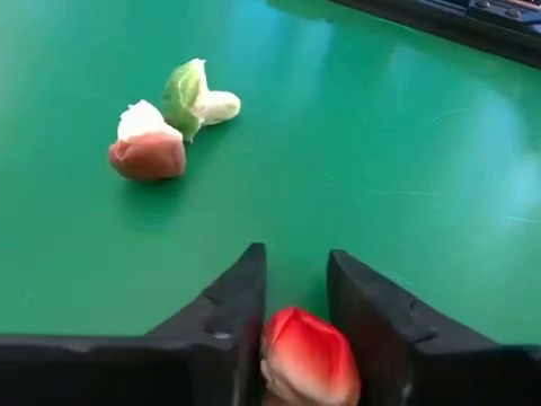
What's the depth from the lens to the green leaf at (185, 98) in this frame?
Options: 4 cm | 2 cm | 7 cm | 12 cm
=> 12 cm
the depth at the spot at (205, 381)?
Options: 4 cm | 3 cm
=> 4 cm
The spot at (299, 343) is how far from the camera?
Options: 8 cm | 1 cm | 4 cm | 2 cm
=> 8 cm
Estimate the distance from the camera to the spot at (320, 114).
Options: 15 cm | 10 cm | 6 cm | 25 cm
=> 15 cm
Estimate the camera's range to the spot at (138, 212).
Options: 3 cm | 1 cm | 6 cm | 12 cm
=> 12 cm
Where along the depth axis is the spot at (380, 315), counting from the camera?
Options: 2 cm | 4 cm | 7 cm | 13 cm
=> 7 cm
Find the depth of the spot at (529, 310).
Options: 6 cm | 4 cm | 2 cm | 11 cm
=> 11 cm
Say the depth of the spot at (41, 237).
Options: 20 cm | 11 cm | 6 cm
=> 11 cm
